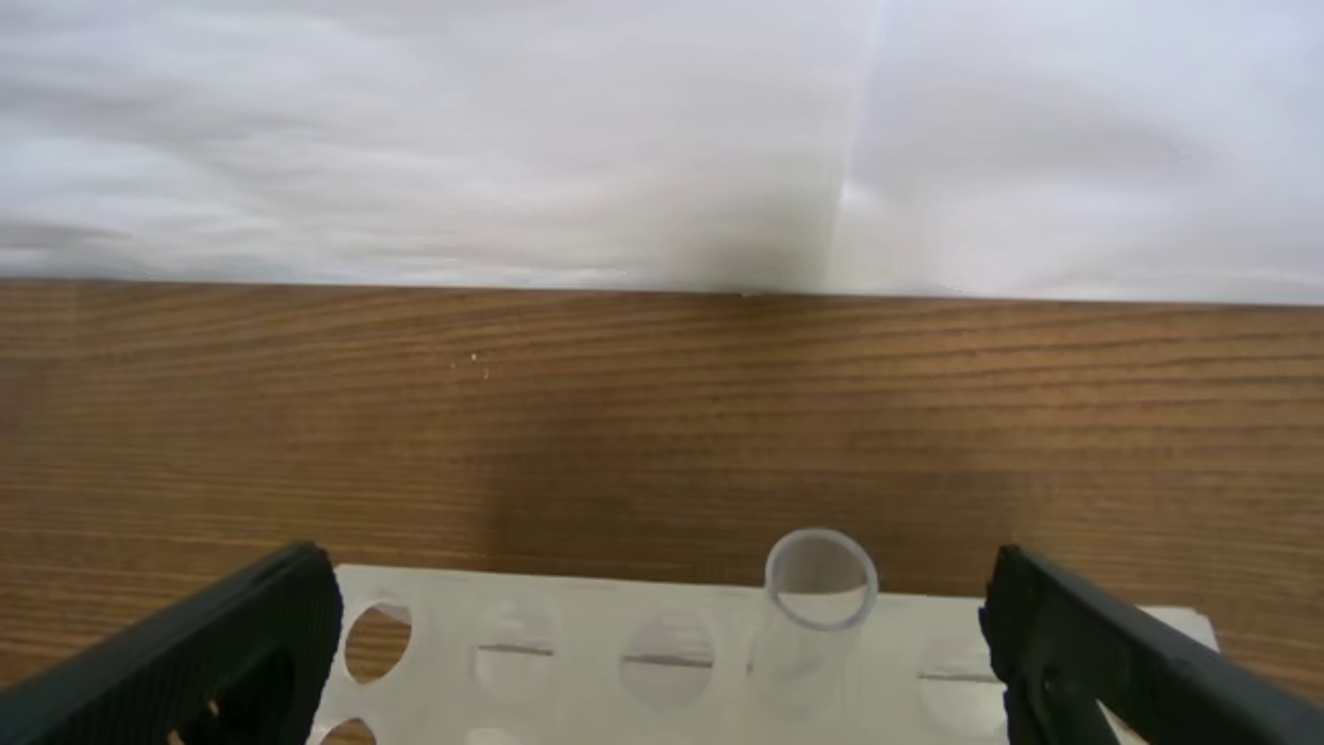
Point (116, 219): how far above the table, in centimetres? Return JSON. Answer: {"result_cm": 3.9}
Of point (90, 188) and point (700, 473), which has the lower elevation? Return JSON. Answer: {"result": "point (700, 473)"}
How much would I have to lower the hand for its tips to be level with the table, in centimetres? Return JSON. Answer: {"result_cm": 13.6}
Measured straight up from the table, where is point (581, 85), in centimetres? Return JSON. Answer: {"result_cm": 10.2}
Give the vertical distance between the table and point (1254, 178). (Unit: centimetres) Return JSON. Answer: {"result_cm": 6.2}
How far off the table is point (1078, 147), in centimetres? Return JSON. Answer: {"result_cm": 7.5}
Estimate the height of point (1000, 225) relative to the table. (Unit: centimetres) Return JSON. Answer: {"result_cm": 4.1}
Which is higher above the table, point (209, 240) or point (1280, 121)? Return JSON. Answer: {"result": "point (1280, 121)"}
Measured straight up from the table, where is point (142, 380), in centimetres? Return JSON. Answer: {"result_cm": 0.0}
